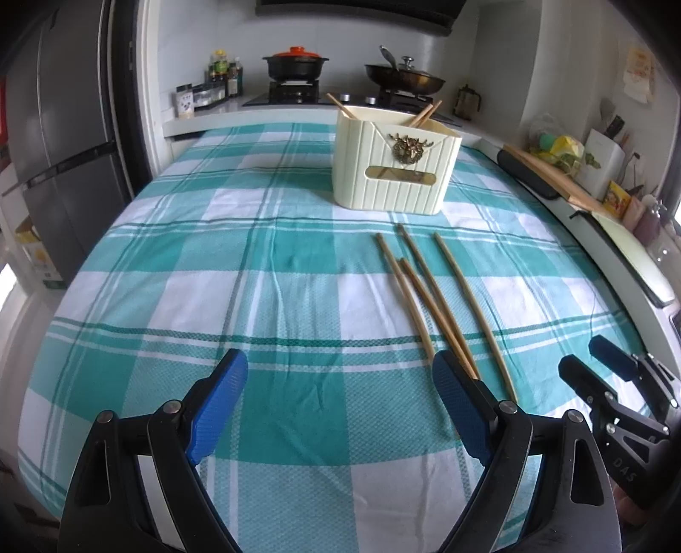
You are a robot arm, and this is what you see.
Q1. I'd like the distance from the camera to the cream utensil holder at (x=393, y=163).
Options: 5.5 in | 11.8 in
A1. 11.8 in

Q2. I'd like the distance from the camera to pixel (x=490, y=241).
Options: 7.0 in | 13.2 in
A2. 13.2 in

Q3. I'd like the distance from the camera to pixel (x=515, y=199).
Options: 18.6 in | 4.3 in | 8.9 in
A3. 18.6 in

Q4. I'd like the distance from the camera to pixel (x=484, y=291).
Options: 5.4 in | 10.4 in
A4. 10.4 in

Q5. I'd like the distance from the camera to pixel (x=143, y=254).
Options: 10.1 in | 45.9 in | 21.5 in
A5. 10.1 in

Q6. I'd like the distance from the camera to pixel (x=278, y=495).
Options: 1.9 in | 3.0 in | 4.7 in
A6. 4.7 in

